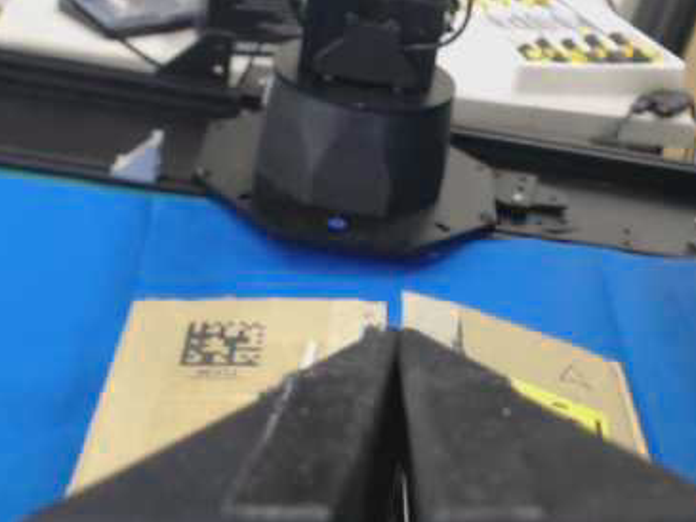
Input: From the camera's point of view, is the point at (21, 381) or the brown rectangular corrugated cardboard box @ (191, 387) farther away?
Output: The point at (21, 381).
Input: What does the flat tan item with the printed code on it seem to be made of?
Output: Cardboard or brown paper
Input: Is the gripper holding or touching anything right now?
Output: It's not clear, because the dark fingers overlap the tan cardboard-like pieces in view and any contact point is hidden.
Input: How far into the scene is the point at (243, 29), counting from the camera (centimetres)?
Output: Roughly 113.6 centimeters.
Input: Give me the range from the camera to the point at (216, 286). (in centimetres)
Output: Roughly 74.5 centimeters.
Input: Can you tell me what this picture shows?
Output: A dark gripper reaches over two flat tan cardboard-like pieces on a bright blue surface, with a round black base mounted on a dark rail behind them and a white bench with yellow and black items in the background.
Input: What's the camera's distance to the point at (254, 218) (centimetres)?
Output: Roughly 79.9 centimeters.
